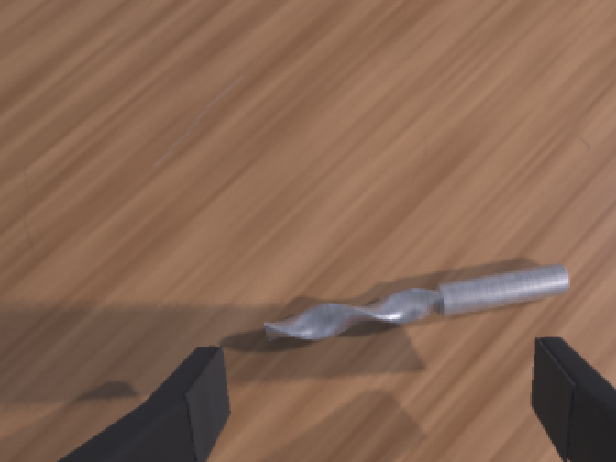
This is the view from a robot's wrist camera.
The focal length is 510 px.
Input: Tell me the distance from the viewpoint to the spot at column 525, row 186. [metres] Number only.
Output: 0.166
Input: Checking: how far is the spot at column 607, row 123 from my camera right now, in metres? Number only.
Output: 0.171
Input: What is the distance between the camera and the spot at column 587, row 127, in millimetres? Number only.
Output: 170
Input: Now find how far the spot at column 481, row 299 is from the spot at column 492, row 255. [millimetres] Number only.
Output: 20
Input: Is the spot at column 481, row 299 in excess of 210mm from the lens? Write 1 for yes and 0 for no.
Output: 0
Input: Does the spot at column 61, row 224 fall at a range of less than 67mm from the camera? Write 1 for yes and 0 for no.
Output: 0
